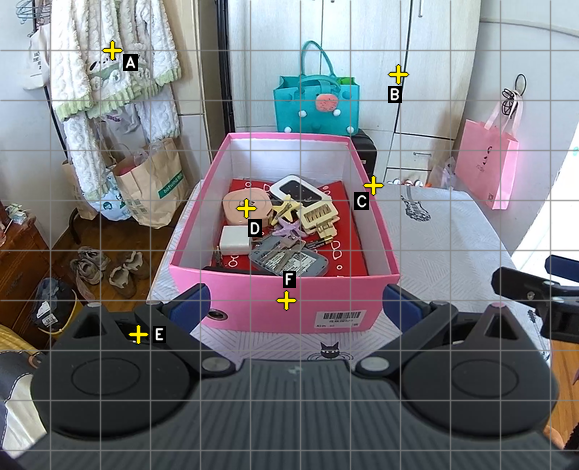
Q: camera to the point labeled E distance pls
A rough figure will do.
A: 8 cm
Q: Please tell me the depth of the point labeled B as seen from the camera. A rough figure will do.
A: 93 cm
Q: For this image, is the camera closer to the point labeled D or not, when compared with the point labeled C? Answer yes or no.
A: yes
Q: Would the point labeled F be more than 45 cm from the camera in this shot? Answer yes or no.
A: no
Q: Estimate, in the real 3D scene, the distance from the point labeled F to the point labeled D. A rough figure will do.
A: 19 cm
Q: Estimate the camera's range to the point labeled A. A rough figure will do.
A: 60 cm
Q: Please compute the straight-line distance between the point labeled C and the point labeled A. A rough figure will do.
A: 90 cm
